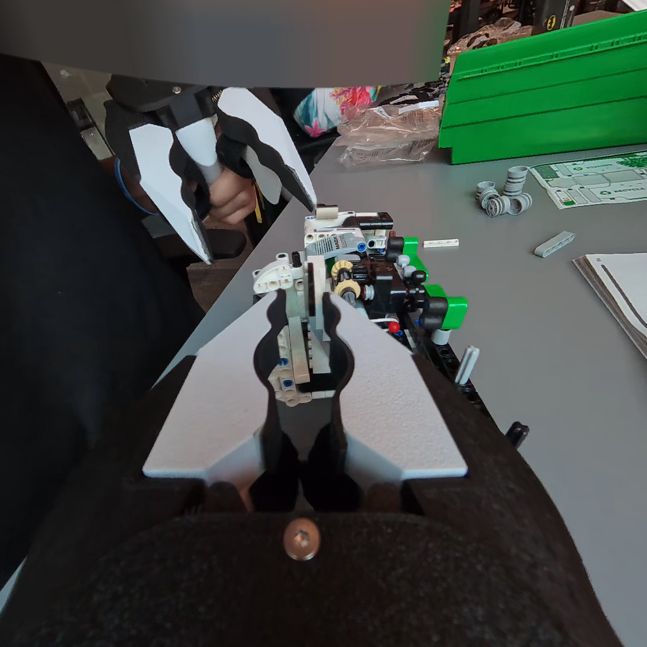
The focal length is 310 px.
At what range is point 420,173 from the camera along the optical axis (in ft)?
1.493

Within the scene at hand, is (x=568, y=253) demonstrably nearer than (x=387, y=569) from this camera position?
No

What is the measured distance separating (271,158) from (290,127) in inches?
32.19

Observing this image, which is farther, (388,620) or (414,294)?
(414,294)

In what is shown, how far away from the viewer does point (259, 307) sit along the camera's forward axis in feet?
0.382

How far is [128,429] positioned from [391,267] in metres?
0.127

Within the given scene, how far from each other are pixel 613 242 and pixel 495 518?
0.316 m

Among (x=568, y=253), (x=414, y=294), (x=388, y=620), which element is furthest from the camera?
(x=568, y=253)

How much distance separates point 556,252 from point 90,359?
0.383m

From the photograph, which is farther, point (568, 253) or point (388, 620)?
point (568, 253)

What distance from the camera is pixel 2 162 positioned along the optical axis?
7.46 inches

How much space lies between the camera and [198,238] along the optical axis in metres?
0.166

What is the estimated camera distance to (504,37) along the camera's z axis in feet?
3.692

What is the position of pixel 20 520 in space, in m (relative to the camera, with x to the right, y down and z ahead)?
(-0.186, 0.121, 0.178)

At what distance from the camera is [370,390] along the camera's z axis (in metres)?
0.083

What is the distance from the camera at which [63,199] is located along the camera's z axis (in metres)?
0.226

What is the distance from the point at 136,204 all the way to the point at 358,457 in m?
0.348

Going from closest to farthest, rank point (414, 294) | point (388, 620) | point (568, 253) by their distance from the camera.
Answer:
point (388, 620), point (414, 294), point (568, 253)

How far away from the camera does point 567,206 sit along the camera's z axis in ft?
1.052

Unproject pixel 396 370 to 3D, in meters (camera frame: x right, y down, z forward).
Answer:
(0.021, 0.014, 0.090)

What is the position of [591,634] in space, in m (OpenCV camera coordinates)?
(0.037, 0.044, 0.045)

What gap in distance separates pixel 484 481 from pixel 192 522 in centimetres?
5.6

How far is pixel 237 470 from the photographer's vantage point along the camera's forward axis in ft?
0.217
